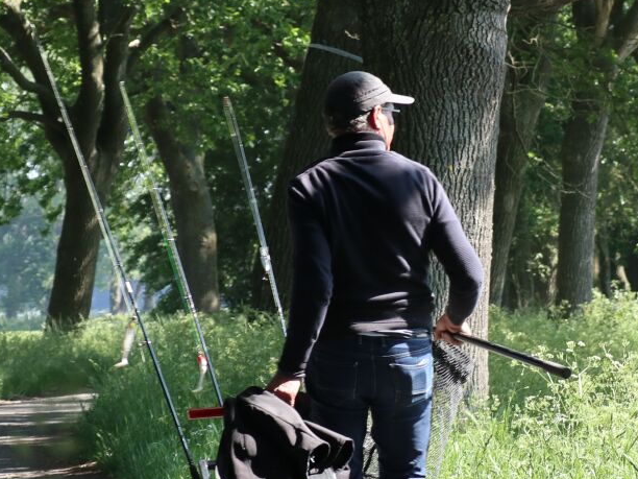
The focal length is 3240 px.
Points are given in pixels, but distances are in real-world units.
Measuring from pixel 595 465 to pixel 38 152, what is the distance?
63758mm

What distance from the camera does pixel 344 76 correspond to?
13044 millimetres

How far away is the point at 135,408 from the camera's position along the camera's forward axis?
2916 centimetres

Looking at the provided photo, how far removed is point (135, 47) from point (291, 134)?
114 ft

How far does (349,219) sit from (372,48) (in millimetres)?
9371

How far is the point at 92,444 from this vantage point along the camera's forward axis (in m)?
30.8

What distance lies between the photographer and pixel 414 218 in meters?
12.8

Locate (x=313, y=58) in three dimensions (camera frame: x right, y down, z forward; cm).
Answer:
(-4, -137, 2470)

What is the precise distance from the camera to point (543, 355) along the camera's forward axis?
3241cm

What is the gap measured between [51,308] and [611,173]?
19281 millimetres

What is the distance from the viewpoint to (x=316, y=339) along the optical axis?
12.7 metres

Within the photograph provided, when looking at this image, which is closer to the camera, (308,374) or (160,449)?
(308,374)

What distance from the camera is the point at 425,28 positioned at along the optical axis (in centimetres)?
2140

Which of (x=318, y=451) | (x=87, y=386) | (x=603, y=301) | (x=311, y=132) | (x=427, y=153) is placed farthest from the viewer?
(x=603, y=301)

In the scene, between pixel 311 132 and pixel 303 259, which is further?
pixel 311 132

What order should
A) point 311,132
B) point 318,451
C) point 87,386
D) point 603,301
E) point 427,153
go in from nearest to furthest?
point 318,451
point 427,153
point 311,132
point 87,386
point 603,301

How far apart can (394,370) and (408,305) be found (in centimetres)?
31

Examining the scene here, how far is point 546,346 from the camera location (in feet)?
129

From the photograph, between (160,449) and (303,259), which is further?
(160,449)

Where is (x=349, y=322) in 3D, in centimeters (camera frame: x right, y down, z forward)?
(12, 33, 1268)

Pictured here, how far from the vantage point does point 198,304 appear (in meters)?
65.6

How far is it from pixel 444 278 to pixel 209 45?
39.1m

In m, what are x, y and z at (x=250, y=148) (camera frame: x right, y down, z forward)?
(-1.63, -2.17, 77.41)
